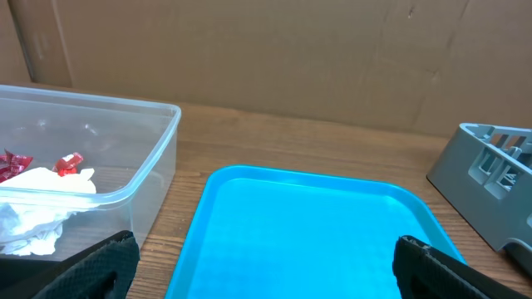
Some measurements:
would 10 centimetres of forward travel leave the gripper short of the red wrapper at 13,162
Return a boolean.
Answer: true
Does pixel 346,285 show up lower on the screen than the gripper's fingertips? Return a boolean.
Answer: true
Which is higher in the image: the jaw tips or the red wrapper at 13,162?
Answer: the red wrapper at 13,162
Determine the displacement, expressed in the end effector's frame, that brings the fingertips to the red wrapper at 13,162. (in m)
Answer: 0.297 to the left / 0.078 down / 0.204 forward
